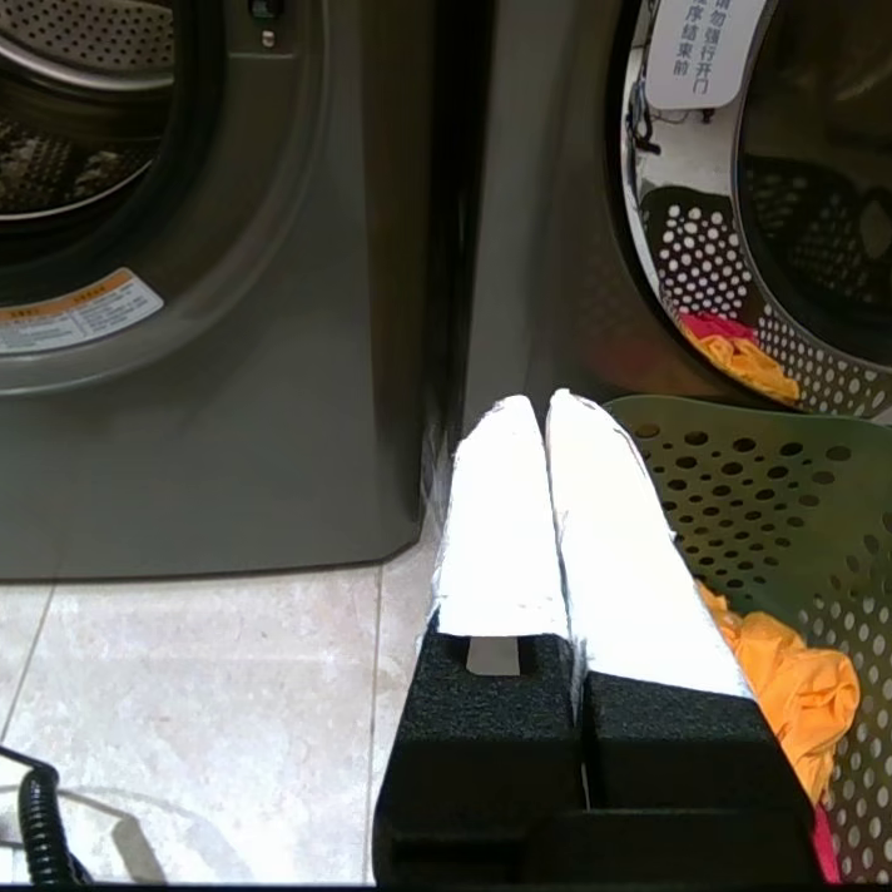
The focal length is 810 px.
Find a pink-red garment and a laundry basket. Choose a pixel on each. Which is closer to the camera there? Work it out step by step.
Pink-red garment: pixel (703, 323), depth: about 56.2 cm
Laundry basket: pixel (826, 528), depth: about 70.5 cm
Depths: 56.2 < 70.5
Answer: pink-red garment
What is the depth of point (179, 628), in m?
0.81
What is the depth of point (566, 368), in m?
0.61
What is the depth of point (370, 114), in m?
0.48
